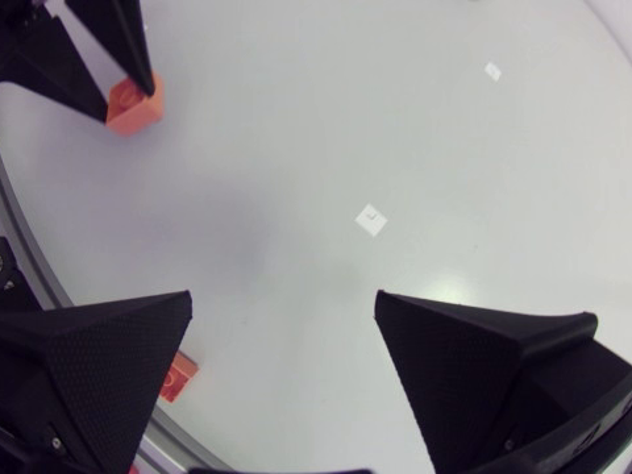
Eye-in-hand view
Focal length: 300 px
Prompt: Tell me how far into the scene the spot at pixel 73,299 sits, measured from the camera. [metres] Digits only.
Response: 0.194

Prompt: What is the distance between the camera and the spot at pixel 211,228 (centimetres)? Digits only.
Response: 20.2

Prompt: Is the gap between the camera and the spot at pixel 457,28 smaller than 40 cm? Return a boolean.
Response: True

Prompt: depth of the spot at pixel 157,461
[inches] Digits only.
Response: 6.1

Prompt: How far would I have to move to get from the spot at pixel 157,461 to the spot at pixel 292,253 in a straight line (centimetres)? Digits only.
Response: 19.6

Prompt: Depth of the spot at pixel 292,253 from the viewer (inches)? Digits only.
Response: 8.0

